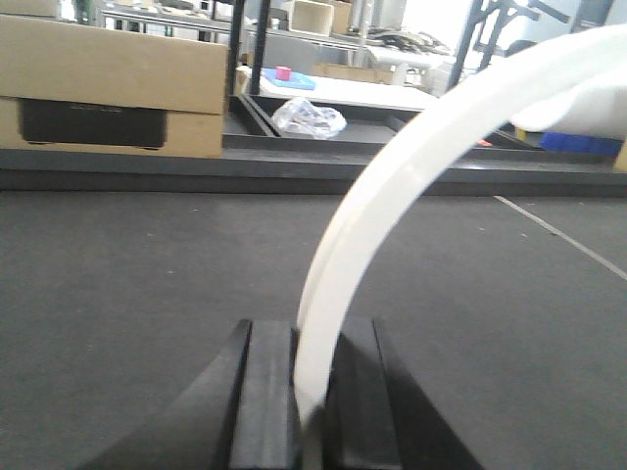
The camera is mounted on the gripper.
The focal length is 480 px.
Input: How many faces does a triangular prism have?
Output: A triangular prism has five faces.
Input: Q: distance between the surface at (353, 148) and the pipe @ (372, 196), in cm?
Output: 126.1 centimeters
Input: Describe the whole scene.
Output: A gripper with dark fingers holds a curved white strip or tube above a dark, speckled surface. Behind it are a long cardboard box, a crumpled clear plastic bag and some dark framework. Further back there is a cluttered workspace with a bright window or opening.
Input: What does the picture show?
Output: It shows a curved white object between dark gripper fingers over a dark surface, with a cardboard box and a cluttered room behind.
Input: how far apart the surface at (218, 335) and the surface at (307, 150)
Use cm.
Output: 74.9 centimeters
